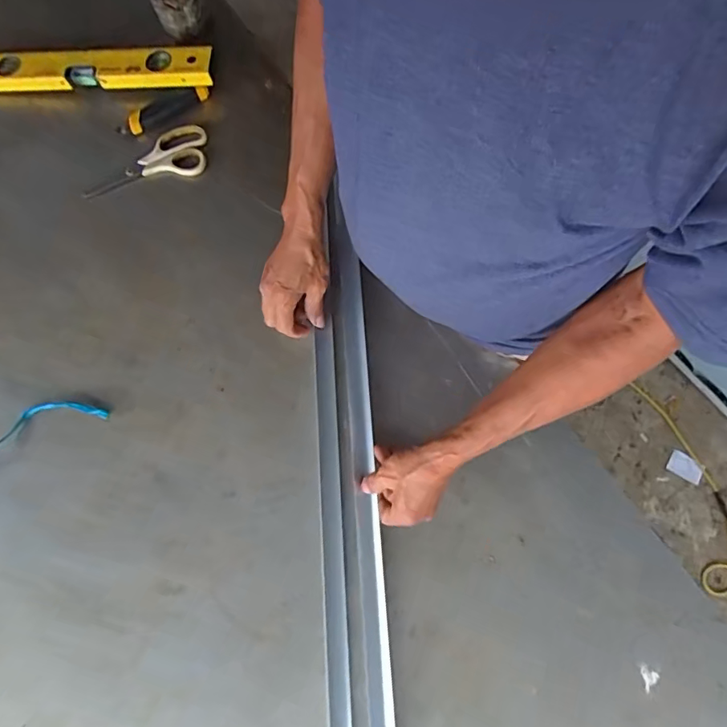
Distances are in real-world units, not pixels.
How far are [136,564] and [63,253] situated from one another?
1.363 ft

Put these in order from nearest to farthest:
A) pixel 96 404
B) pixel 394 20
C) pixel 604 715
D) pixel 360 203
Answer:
pixel 394 20 < pixel 360 203 < pixel 604 715 < pixel 96 404

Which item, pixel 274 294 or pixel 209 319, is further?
pixel 209 319

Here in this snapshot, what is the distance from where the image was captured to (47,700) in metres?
0.572

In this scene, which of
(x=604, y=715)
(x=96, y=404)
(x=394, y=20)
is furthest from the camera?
(x=96, y=404)

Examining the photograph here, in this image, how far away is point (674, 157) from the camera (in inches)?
8.21

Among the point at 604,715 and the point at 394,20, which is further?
the point at 604,715

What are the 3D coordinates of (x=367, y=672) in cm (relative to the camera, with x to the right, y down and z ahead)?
(0.4, 34.4, 56.0)

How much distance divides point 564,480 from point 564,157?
0.469 meters

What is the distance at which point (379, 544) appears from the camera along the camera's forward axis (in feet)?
1.946

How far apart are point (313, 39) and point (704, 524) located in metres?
1.450

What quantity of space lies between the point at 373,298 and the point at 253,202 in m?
0.227

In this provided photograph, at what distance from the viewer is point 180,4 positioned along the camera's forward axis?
75.3 cm

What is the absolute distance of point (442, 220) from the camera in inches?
14.42

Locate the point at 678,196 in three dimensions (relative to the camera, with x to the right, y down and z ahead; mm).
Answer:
(140, -74, 224)

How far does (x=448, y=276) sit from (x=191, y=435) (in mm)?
395

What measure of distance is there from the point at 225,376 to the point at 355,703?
1.353 ft

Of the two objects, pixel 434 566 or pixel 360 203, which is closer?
pixel 360 203

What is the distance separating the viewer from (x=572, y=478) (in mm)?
612

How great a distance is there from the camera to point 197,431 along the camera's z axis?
64.5 cm

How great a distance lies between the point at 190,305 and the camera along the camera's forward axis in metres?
0.686

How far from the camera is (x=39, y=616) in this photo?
1.964 ft

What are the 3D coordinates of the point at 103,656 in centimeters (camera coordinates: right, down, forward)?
(-30.3, 34.1, 58.6)
